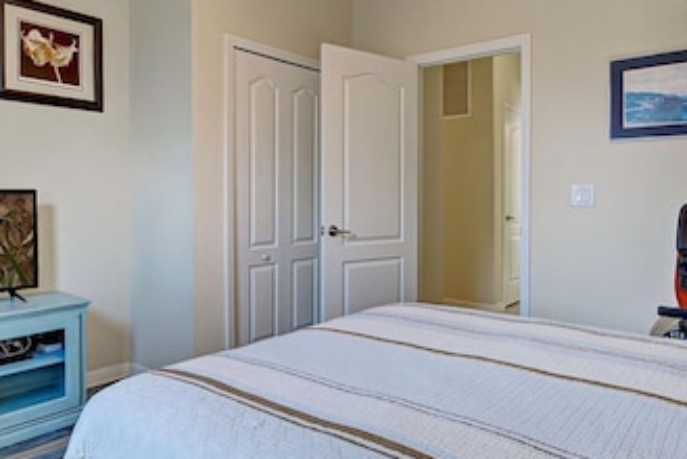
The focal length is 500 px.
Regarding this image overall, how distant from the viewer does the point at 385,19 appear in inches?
144

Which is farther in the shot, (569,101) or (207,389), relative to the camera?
(569,101)

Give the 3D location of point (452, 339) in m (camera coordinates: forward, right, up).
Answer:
(1.46, 0.32, -0.32)

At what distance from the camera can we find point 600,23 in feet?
8.83

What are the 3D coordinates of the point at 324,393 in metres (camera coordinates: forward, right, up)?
(1.08, -0.04, -0.35)

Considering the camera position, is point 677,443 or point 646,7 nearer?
point 677,443

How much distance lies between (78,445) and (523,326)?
1.27 metres

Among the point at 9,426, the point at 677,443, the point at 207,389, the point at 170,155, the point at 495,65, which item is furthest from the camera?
the point at 495,65

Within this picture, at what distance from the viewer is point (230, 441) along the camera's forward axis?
3.02 feet

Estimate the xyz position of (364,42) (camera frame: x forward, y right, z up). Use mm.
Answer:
(3780, 173, 1416)

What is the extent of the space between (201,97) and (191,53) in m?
0.24

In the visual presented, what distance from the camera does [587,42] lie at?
2733 millimetres

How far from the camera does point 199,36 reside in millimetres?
2848

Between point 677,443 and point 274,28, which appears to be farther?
point 274,28

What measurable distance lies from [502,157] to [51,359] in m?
4.20

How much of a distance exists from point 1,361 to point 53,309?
1.02ft

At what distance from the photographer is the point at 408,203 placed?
3.54 m

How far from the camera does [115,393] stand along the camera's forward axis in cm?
121

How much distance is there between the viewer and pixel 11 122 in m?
2.79

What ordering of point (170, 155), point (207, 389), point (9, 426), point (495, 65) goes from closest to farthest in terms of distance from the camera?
1. point (207, 389)
2. point (9, 426)
3. point (170, 155)
4. point (495, 65)

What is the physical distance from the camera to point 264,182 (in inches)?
127

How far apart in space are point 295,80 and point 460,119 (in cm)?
231

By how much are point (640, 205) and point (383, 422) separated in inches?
90.4
